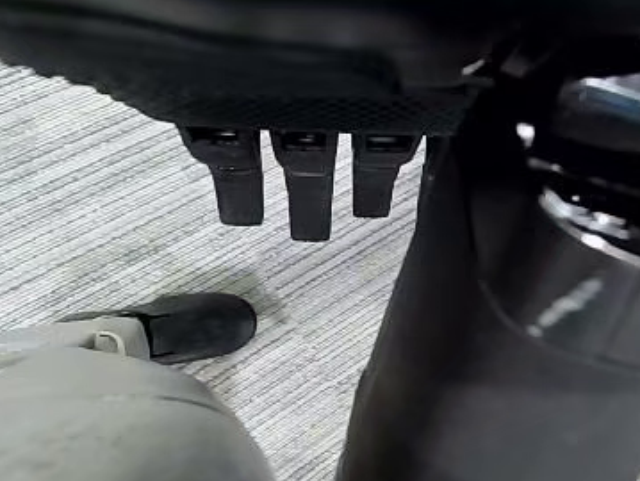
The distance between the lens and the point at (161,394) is 12 centimetres.
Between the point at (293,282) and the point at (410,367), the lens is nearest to the point at (410,367).
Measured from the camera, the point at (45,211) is 61 centimetres away.
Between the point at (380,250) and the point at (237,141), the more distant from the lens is the point at (380,250).
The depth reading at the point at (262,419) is 66 centimetres.
